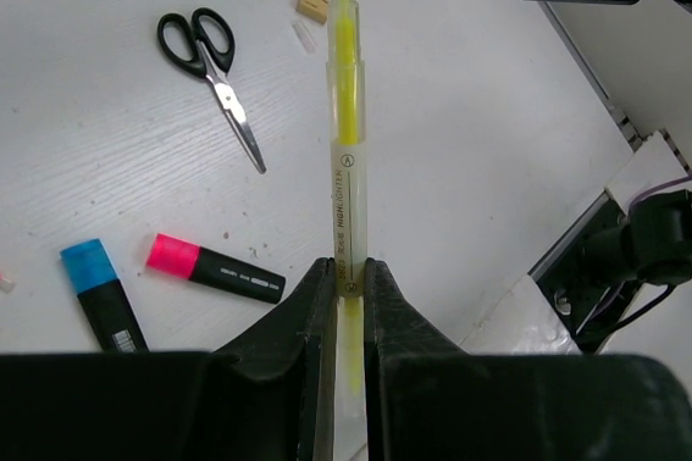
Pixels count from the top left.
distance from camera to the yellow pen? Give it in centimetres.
11.6 cm
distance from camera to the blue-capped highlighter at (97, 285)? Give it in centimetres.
32.2 cm
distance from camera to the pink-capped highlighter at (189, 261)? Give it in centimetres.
35.3 cm
